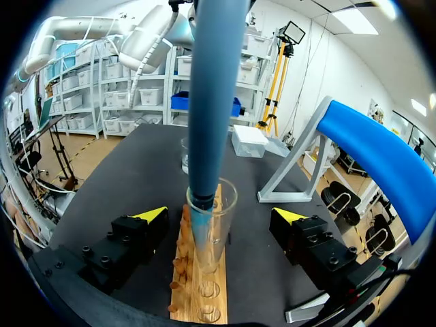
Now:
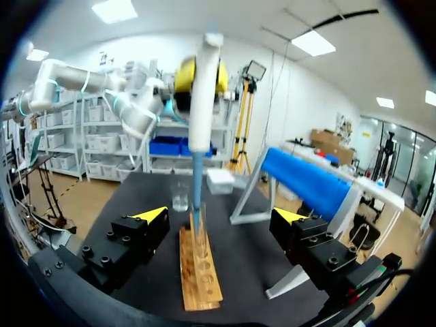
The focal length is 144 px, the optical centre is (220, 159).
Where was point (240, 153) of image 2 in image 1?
[270, 117]
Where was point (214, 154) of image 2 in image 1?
[242, 114]
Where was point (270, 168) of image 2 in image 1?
[334, 130]
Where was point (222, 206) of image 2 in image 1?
[250, 175]
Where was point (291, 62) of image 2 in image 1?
[330, 34]
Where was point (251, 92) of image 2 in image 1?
[287, 56]
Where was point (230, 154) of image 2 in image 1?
[259, 116]
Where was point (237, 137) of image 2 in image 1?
[268, 99]
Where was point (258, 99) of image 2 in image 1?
[294, 64]
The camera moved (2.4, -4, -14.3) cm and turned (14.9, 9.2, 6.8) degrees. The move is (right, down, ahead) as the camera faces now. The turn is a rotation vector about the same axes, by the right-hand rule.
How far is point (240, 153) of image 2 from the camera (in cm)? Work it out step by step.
In image 1: (270, 117)
Lens distortion: small
Corrected for the turn = (270, 117) rotated by (-14.9, -9.2, -6.8) degrees = (241, 153)
Shift in x = 241 - 240 = 1 px, too small to triangulate
Depth by eye ≈ 216.9 cm
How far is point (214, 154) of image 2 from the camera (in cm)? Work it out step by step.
In image 1: (242, 114)
Lens distortion: small
Corrected for the turn = (242, 114) rotated by (-14.9, -9.2, -6.8) degrees = (215, 152)
Shift in y = 152 - 154 = -2 px, too small to triangulate
Depth by eye ≈ 204.6 cm
